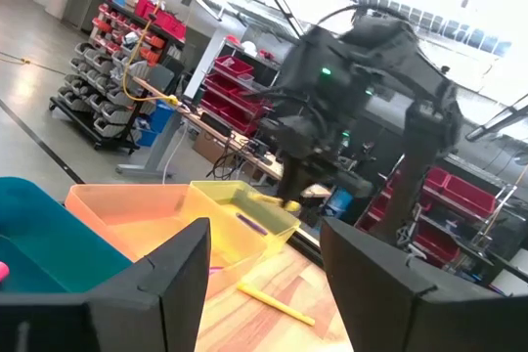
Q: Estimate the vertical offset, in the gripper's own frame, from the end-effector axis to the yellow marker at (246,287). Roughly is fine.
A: down: 0.27 m
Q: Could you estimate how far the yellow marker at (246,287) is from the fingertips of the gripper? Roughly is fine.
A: 0.40 m
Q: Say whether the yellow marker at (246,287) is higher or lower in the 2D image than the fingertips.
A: lower
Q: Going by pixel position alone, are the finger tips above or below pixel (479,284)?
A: above
